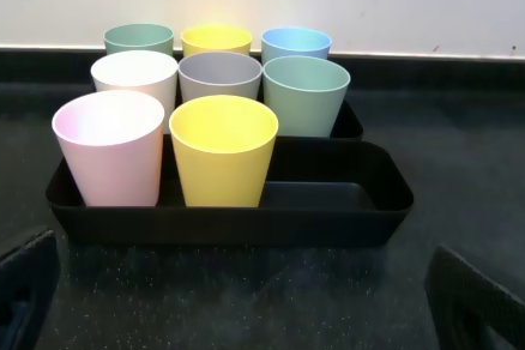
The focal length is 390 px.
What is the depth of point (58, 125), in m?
0.254
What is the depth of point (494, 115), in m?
0.460
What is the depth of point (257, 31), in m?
0.470
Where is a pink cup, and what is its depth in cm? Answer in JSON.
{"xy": [108, 148], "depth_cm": 24.1}
